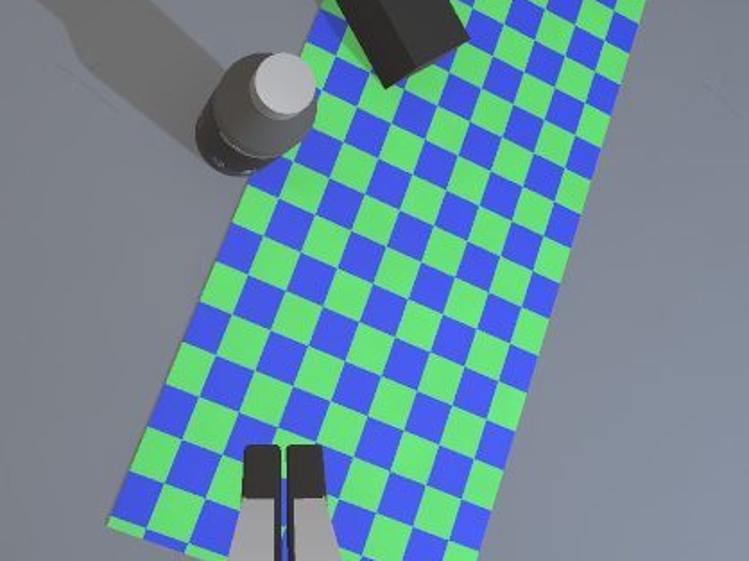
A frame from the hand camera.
* **forward end effector travel left to the bottle seen at (x=257, y=113) (m):** 0.274
* **end effector lateral offset to the bottle seen at (x=257, y=113) (m; use signs: + is right):** -0.011
* **pixel (x=312, y=67) observed depth (m):** 0.491
